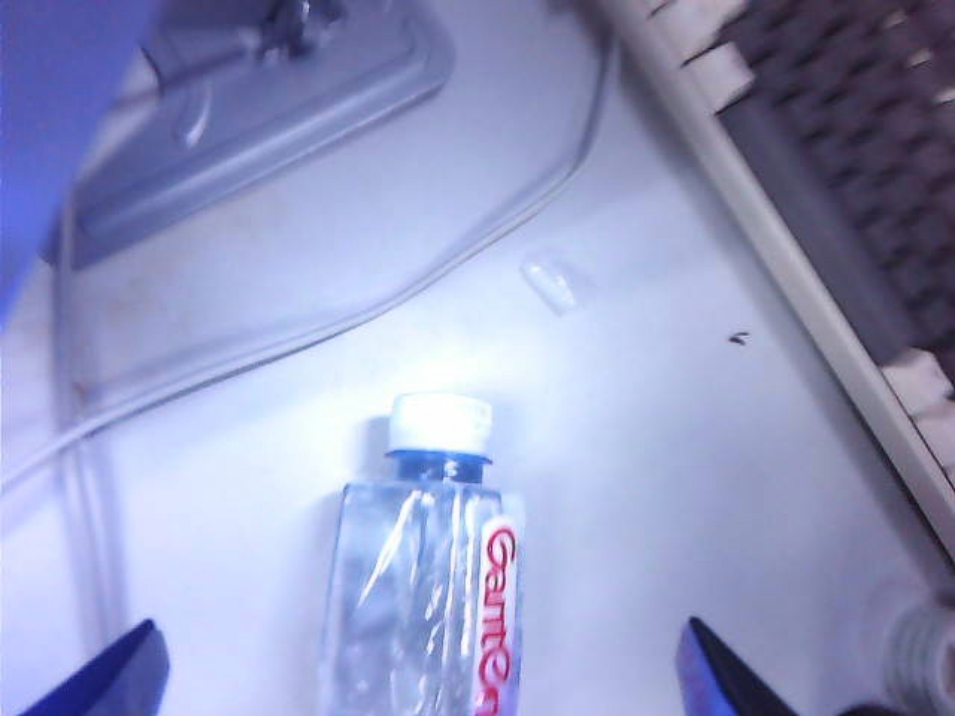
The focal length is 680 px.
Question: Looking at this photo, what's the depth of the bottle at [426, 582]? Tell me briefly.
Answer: Estimated at 7.0 inches.

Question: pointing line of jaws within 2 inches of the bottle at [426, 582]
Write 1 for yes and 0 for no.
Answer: 0

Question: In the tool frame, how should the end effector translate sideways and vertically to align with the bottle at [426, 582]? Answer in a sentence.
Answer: You'd move 0.3 inches to the left and 2.4 inches down.

